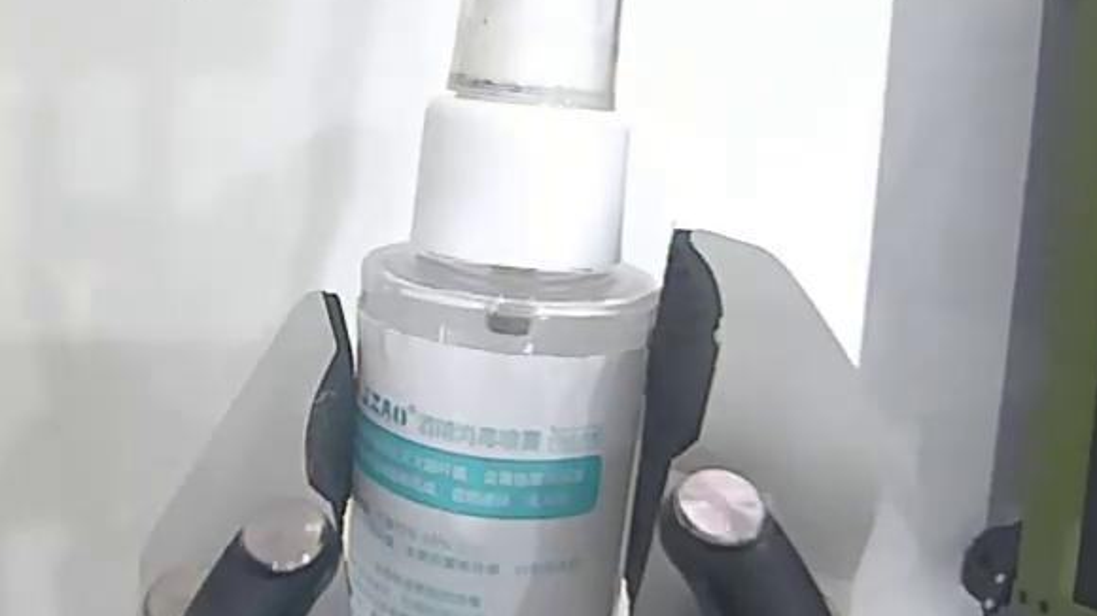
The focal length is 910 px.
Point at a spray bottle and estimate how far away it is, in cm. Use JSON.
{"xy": [507, 325], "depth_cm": 10.3}
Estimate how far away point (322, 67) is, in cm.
21.5
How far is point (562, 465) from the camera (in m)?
0.107
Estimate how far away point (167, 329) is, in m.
0.212
